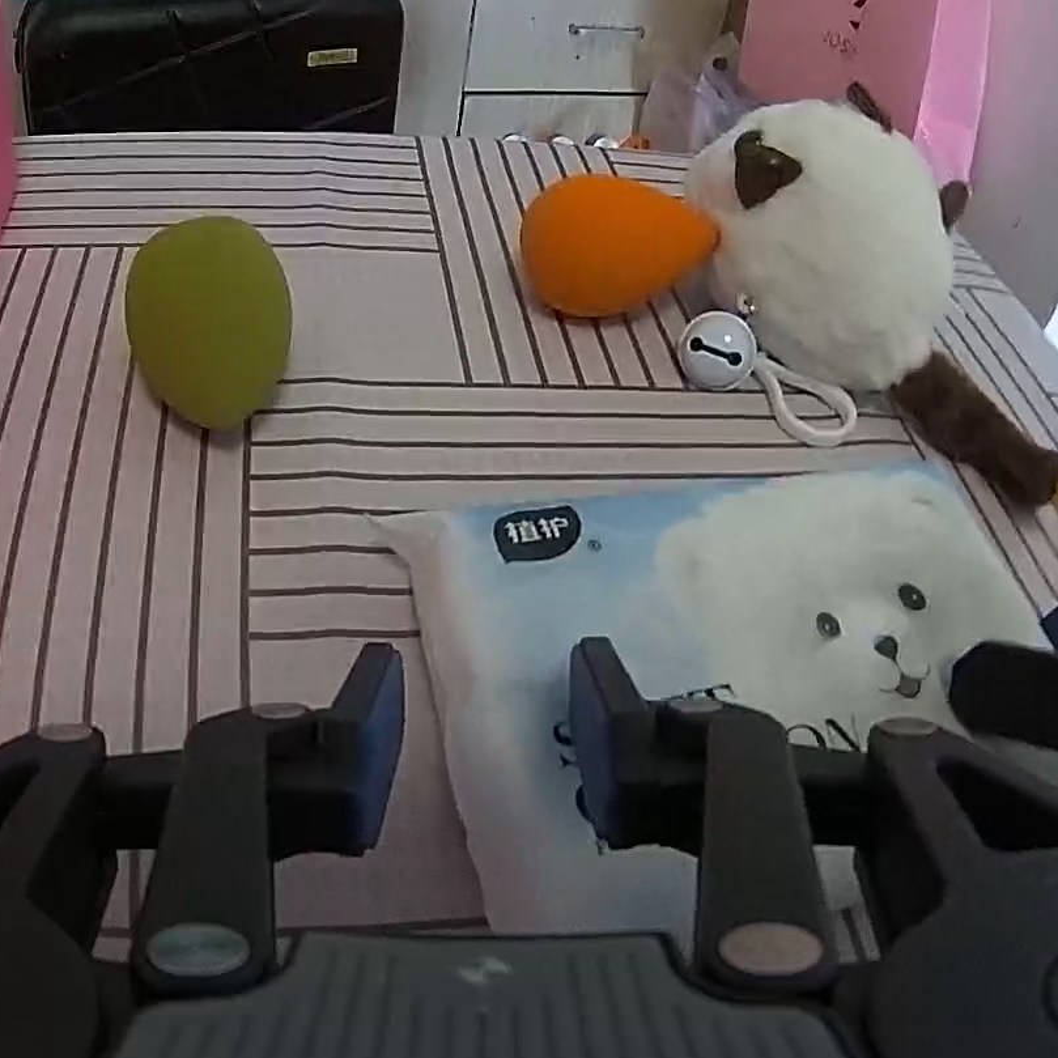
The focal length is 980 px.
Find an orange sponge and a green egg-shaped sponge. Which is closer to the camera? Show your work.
Orange sponge: at (603, 250), depth ≈ 24.8 cm
Green egg-shaped sponge: at (212, 340), depth ≈ 20.3 cm
Compare the depths: 20.3 < 24.8
Closer to the camera: green egg-shaped sponge
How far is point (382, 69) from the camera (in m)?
0.83
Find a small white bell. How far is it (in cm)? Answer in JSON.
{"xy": [712, 353], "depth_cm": 24.8}
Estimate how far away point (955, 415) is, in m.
0.24
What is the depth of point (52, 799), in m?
0.08
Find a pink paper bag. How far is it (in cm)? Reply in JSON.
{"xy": [863, 1], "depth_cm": 77.5}
